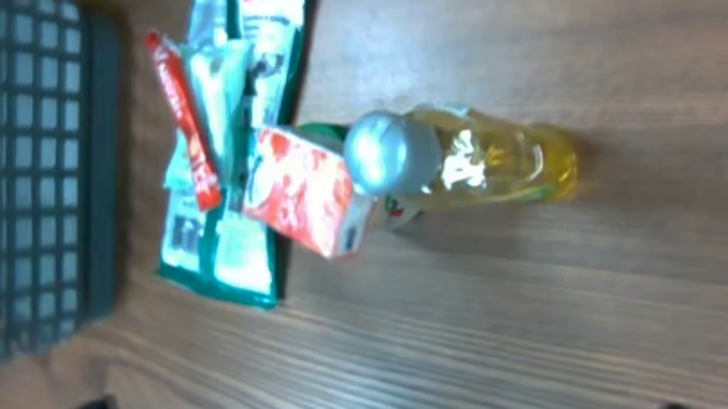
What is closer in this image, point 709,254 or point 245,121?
point 709,254

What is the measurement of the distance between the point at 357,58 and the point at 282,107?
0.232 feet

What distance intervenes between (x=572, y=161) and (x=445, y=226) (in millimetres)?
95

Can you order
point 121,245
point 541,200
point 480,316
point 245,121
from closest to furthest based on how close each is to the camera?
point 541,200 → point 480,316 → point 245,121 → point 121,245

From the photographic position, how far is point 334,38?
0.44 meters

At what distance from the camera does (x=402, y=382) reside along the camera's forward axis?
406mm

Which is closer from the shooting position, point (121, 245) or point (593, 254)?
point (593, 254)

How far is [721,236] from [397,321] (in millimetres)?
209

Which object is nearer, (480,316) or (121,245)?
(480,316)

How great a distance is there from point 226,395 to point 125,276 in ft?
0.58

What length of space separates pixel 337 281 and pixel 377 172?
9.23 inches

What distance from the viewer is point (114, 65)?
0.59 m

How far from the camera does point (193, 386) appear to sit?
1.784 feet

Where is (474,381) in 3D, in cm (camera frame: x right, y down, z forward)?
(7.2, 11.4, 37.3)

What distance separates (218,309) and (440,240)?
0.23m

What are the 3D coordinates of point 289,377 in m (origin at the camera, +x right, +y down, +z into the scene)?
(-0.060, 0.139, 0.470)

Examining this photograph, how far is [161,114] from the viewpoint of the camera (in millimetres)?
563

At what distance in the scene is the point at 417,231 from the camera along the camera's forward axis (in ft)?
1.30

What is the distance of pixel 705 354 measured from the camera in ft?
0.96

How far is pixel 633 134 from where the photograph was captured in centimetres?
31.3

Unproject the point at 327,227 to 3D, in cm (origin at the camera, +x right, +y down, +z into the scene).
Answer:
(-1.8, 1.2, 30.0)

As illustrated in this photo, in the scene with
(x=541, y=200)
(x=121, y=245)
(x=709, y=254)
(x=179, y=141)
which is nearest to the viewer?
(x=709, y=254)

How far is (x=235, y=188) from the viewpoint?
1.557ft
